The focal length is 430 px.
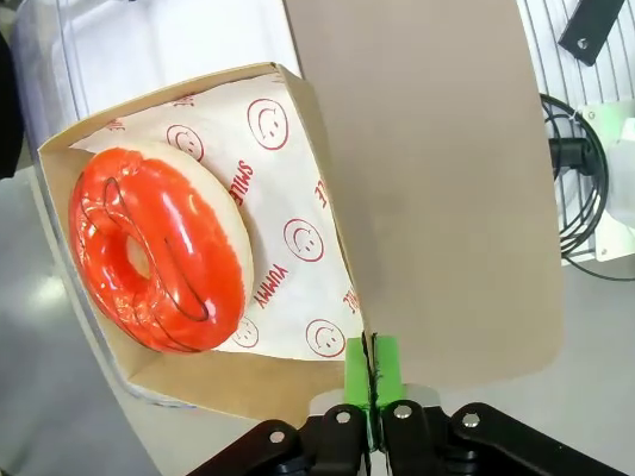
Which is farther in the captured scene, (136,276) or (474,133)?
(474,133)

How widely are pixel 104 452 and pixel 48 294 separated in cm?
101.1

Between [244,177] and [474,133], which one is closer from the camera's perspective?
[244,177]

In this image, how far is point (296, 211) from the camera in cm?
15.1

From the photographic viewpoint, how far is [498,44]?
393mm

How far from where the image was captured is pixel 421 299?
19.44 inches

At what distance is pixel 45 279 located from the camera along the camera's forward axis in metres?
1.731

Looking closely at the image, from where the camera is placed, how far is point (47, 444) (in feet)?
7.143

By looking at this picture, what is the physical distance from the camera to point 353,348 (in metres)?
0.137

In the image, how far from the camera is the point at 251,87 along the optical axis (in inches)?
5.30

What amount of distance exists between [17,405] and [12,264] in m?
1.066

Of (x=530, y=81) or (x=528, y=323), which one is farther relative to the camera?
(x=528, y=323)

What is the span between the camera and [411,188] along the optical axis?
457 mm

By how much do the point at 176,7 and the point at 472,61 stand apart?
33.1 cm

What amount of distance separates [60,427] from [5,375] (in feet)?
1.532

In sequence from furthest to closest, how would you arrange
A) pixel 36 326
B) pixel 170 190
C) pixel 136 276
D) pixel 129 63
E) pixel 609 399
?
1. pixel 36 326
2. pixel 609 399
3. pixel 129 63
4. pixel 136 276
5. pixel 170 190

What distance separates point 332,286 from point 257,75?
0.264ft

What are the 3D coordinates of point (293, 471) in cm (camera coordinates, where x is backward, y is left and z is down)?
(-9.5, 0.6, 5.7)

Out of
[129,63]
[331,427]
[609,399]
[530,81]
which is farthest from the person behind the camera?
[609,399]

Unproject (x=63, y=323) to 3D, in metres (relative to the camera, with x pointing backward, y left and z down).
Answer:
(-1.791, 1.212, 0.402)

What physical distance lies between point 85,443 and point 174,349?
2.578 meters

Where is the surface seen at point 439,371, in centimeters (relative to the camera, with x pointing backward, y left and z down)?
(-52.1, -15.5, 17.2)

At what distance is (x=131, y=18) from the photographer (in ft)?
1.434
